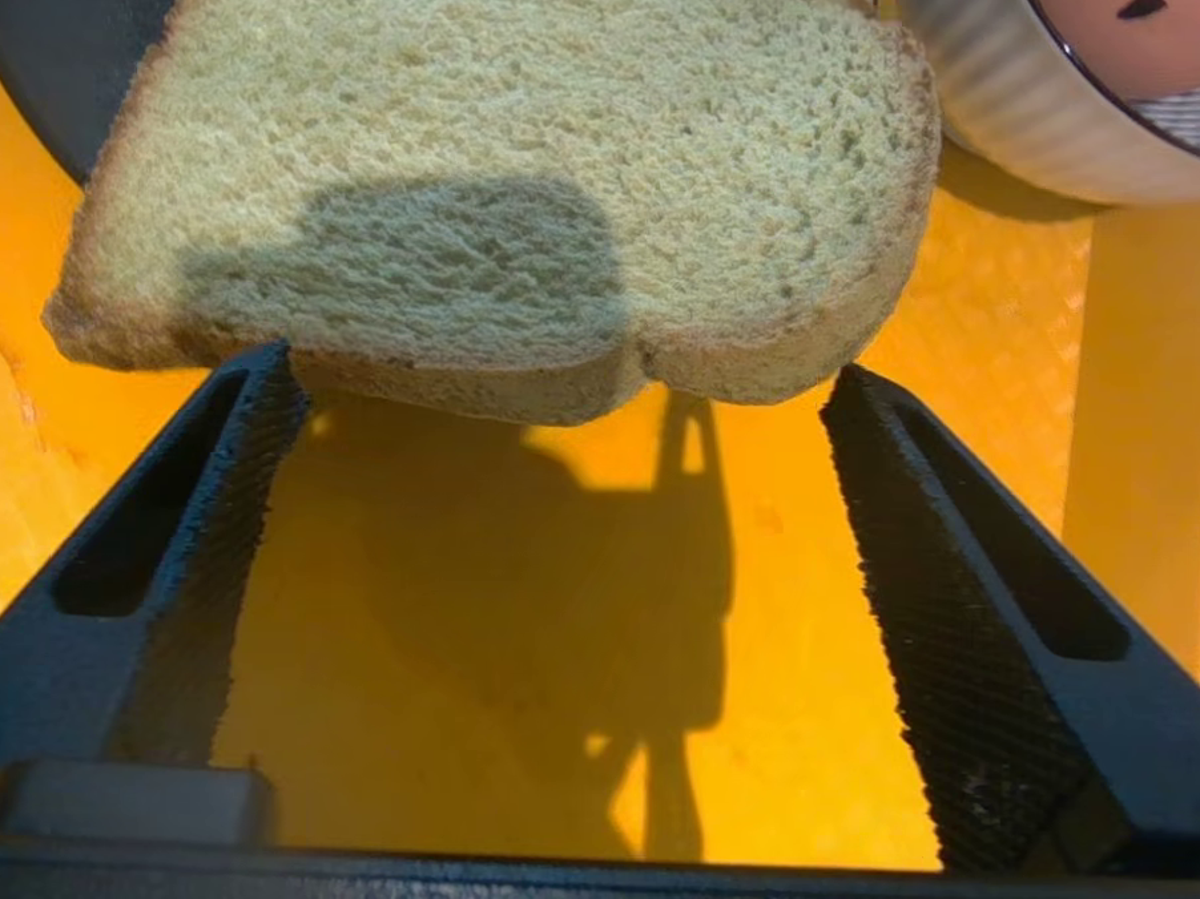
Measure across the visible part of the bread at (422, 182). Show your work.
Actual size ≈ 12.7 cm
Endpoints: (89, 182), (933, 182)
Size in the image = 933 - 89 = 844 px
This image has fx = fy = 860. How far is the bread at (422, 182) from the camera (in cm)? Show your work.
Distance = focal length · actual size / size in the image = 860 · 12.7 / 844 = 12.9 cm
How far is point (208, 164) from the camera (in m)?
0.134
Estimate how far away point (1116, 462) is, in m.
0.210
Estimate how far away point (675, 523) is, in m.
0.191
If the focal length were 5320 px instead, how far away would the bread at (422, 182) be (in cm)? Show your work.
Distance = focal length · actual size / size in the image = 5320 · 12.7 / 844 = 80.1 cm
